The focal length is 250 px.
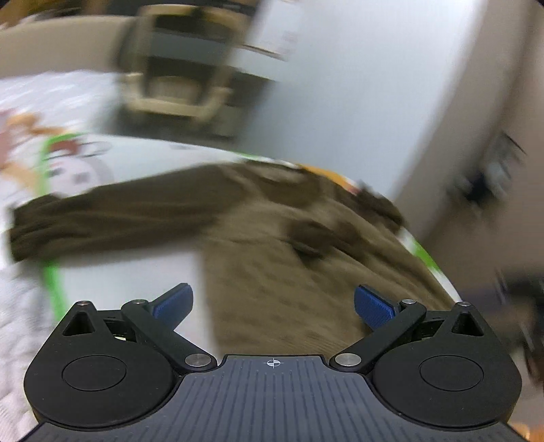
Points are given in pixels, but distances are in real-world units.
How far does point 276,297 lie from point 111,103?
2.893 ft

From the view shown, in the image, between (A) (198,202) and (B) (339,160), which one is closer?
(A) (198,202)

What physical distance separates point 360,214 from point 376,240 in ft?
0.27

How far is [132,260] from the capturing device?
240 millimetres

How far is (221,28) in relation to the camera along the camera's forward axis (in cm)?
82.6

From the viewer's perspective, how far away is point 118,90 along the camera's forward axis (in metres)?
0.79

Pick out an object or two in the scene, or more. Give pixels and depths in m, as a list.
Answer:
- white printed sheet (143, 160): 0.382 m
- brown sweater (272, 245): 0.321 m

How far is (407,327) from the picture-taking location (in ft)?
0.25

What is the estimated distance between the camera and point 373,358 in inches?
2.44

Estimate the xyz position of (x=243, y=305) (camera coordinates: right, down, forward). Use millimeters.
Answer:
(-31, 79, 245)

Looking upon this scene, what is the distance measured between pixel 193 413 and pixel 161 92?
1.26 m

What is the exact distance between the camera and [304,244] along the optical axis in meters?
0.34

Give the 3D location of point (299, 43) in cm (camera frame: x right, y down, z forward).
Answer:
(15.0, -114.4, 128.4)

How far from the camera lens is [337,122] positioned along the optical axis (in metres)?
1.08

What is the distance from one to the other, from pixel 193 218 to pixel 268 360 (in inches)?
10.60

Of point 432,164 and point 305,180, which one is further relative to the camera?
point 432,164

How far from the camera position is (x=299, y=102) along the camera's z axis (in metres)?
1.32

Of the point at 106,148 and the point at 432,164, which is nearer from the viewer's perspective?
the point at 106,148
